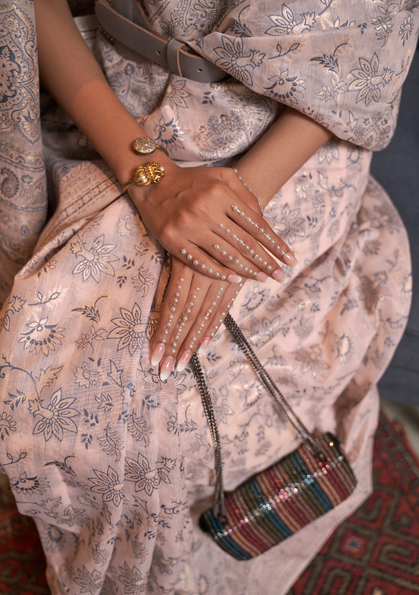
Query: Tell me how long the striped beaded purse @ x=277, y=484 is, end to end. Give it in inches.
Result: Estimated 9.6 inches.
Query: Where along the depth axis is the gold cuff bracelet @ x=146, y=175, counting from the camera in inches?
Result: I'd say 19.8 inches.
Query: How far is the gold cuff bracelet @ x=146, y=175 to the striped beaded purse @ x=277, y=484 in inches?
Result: That's roughly 13.4 inches.
